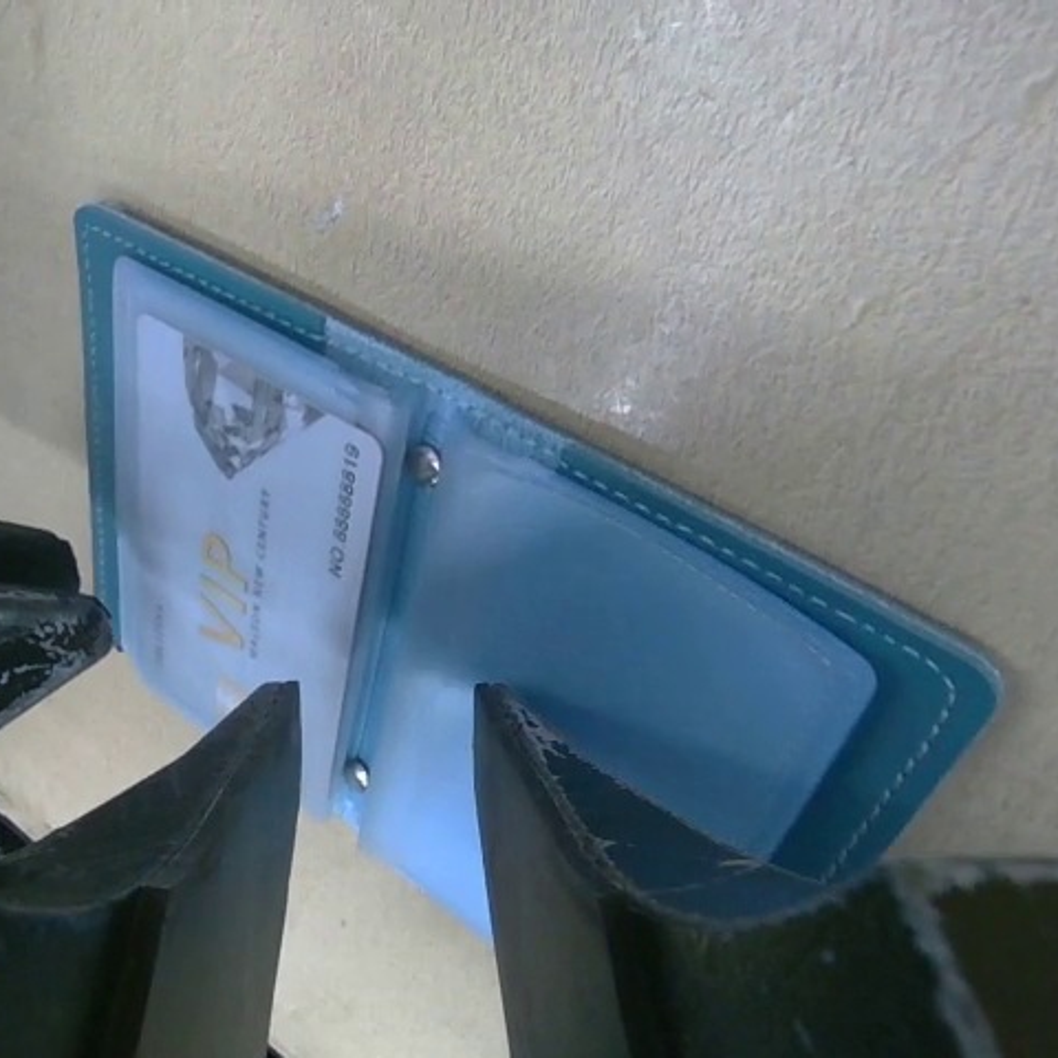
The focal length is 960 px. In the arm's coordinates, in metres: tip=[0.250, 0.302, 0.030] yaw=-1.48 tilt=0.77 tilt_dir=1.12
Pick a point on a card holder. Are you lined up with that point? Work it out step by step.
Card holder: at (373, 541)
Spot straight below the gripper: (434, 675)
Offset right in the image: about -0.010 m
Offset up in the image: about 0.023 m
Image right, in the arm's axes = (cos(yaw), sin(yaw)) = (cos(-1.48), sin(-1.48)) = (0.091, -0.996)
Image up, in the arm's axes = (-sin(yaw), cos(yaw)) = (0.996, 0.091)
Move = offset right * image right + offset up * image up = -0.010 * (0.091, -0.996) + 0.023 * (0.996, 0.091) = (0.022, 0.012) m
Goal = tip + move = (0.250, 0.302) + (0.022, 0.012) = (0.272, 0.314) m
Length of the move = sqrt(0.022^2 + 0.012^2) = 0.025 m
Lined up (within 0.02 m)? 0.025 >= 0.02, so no
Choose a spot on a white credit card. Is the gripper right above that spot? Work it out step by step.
White credit card: at (250, 490)
Spot straight below the gripper: (434, 675)
Offset right in the image: about -0.037 m
Offset up in the image: about 0.024 m
Image right, in the arm's axes = (cos(yaw), sin(yaw)) = (cos(-1.48), sin(-1.48)) = (0.091, -0.996)
Image up, in the arm's axes = (-sin(yaw), cos(yaw)) = (0.996, 0.091)
Move = offset right * image right + offset up * image up = -0.037 * (0.091, -0.996) + 0.024 * (0.996, 0.091) = (0.021, 0.039) m
Goal = tip + move = (0.250, 0.302) + (0.021, 0.039) = (0.271, 0.341) m
Length of the move = sqrt(0.021^2 + 0.039^2) = 0.044 m
Lined up (within 0.02 m)? 0.044 >= 0.02, so no
